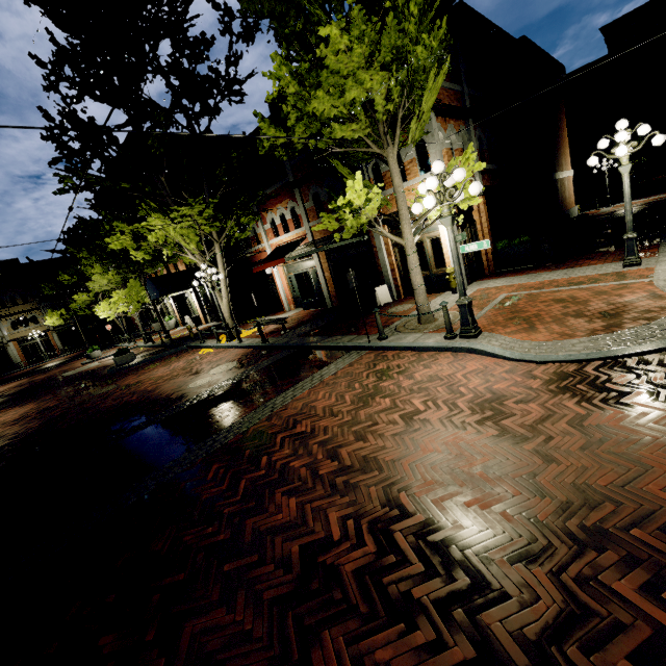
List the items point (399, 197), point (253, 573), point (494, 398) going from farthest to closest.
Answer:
point (399, 197) → point (494, 398) → point (253, 573)

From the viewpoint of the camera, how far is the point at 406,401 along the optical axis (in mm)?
5656

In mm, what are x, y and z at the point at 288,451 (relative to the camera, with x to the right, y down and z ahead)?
(-685, 1830, 5160)

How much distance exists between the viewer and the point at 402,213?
8766 millimetres

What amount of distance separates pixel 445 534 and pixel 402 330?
6.59 meters

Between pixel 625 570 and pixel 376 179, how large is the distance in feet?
43.2

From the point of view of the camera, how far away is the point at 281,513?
3900mm

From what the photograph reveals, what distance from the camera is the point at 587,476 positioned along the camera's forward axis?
3246 mm

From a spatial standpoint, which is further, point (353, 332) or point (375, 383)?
point (353, 332)

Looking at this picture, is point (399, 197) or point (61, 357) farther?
point (61, 357)

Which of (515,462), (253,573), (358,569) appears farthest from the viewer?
(515,462)

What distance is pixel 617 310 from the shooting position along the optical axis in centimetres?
674

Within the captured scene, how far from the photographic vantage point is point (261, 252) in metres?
19.9

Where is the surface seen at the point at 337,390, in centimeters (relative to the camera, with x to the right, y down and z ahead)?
(10, 119, 687)

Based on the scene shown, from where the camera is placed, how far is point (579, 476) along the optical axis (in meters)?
3.28

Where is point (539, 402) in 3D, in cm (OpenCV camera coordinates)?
(285, 96, 460)

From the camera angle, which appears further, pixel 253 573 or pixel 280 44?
pixel 280 44

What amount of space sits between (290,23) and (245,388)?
828 cm

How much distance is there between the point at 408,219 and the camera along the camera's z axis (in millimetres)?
8797

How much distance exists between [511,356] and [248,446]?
4.91 m

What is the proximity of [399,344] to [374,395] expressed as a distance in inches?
91.3

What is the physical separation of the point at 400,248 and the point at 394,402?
9239 mm

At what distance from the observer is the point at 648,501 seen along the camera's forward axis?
284 cm
